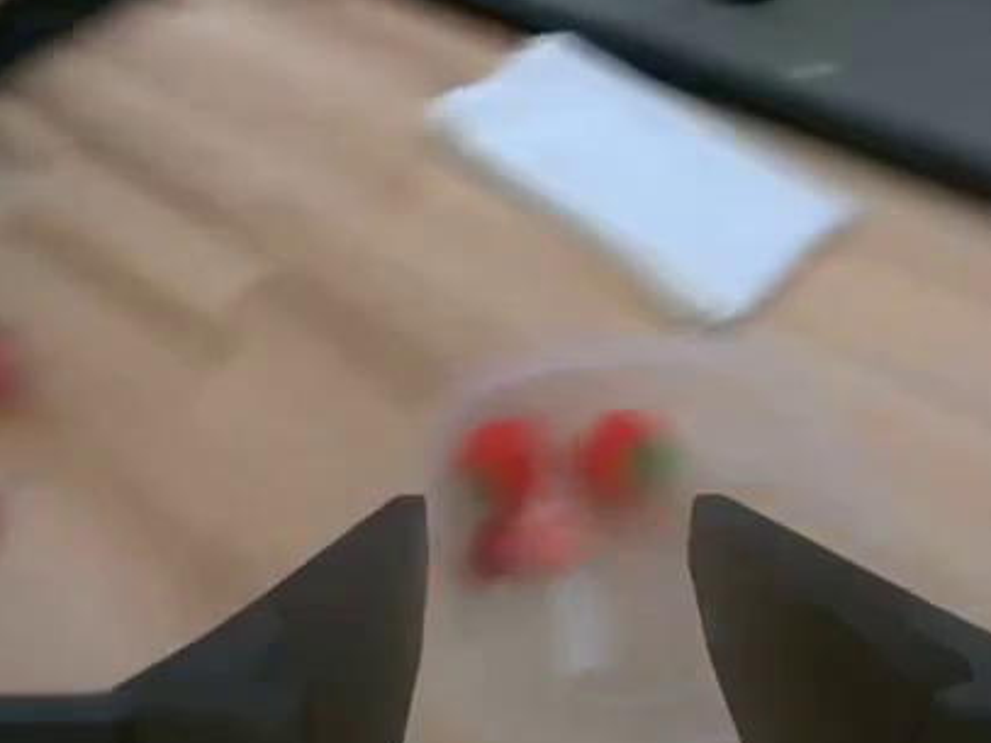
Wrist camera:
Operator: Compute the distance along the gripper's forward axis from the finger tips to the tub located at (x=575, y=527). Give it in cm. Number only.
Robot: 19.8
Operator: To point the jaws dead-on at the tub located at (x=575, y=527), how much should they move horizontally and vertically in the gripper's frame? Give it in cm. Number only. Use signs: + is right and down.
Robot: 2.3, 12.1
